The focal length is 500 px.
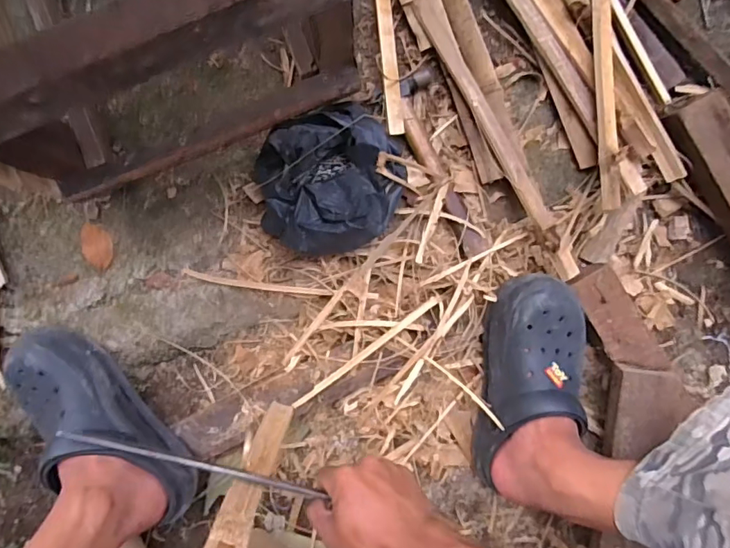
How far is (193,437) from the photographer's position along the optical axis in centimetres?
62.6

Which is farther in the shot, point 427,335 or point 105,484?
point 427,335

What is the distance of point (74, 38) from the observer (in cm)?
35.1

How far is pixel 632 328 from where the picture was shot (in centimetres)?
61.7

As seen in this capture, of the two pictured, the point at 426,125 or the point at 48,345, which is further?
the point at 426,125

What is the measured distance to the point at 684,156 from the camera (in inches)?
24.21

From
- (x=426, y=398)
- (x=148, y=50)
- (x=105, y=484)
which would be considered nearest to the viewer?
(x=148, y=50)

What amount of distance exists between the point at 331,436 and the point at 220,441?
144 mm

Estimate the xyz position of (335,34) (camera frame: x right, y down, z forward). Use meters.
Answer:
(-0.030, -0.242, 0.492)

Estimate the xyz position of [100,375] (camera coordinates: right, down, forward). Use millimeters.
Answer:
(-308, 118, 576)

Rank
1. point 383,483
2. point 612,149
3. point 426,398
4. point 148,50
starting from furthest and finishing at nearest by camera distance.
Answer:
point 426,398, point 612,149, point 383,483, point 148,50

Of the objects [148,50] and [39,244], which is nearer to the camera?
[148,50]

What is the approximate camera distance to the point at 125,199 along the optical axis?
0.64 meters

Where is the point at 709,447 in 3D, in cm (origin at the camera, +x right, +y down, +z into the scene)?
(31.2, 15.7, 47.2)

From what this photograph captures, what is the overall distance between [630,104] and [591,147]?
2.43 inches

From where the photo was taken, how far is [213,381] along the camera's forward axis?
670 millimetres

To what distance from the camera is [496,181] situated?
61.9 centimetres

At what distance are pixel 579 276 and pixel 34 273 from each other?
2.240ft

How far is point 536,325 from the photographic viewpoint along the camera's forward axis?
0.58 meters

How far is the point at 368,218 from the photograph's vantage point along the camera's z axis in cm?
56.9

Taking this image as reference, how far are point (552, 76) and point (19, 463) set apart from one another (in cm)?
86.3

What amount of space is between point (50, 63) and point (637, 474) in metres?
0.61

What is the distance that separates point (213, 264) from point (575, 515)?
495 millimetres
